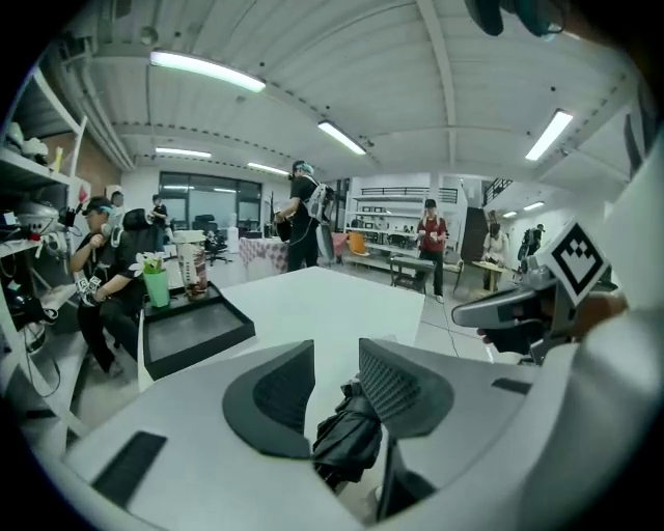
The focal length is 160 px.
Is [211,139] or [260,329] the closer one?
[260,329]

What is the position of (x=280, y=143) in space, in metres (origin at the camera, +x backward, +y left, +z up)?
(-2.999, 1.248, 2.809)

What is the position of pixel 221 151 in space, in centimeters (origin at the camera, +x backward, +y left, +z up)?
(-295.5, 287.5, 287.1)

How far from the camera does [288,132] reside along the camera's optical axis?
2545mm

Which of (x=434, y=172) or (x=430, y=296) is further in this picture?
(x=434, y=172)

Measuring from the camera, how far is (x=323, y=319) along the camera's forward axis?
1.314 ft

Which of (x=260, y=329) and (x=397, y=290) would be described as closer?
(x=260, y=329)

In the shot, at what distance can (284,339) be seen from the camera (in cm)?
30.7

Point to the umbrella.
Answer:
[347,445]

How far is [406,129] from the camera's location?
2081 millimetres

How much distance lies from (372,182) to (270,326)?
656.2cm

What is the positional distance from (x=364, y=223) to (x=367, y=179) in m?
2.828

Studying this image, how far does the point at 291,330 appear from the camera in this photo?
0.343 m

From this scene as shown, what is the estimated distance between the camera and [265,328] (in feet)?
1.096

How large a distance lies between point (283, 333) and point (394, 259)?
6.277 feet

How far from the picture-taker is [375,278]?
3459mm

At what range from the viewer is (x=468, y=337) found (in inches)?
55.08

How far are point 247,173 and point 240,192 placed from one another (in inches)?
26.22
